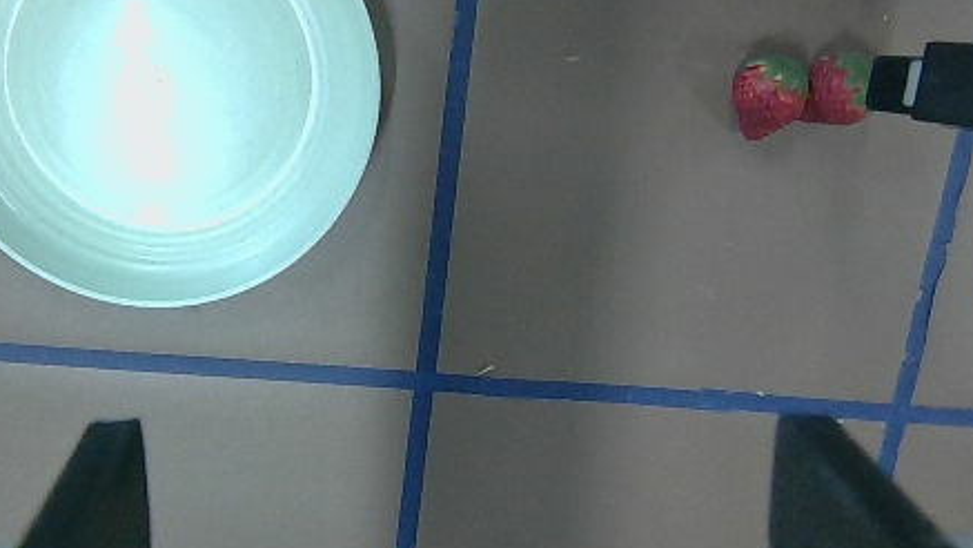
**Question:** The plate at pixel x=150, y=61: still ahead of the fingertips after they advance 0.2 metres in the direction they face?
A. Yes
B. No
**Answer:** A

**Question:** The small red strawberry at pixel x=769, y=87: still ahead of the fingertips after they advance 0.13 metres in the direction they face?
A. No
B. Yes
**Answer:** B

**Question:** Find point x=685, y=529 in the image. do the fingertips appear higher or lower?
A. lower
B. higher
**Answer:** B

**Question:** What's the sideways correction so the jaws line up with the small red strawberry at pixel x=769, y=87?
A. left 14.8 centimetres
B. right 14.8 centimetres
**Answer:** B

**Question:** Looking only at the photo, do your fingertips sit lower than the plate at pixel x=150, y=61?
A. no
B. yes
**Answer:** B

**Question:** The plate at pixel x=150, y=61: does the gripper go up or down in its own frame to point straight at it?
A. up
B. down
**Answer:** A

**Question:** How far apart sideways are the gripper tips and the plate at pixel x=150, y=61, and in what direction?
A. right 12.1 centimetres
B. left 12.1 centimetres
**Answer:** B

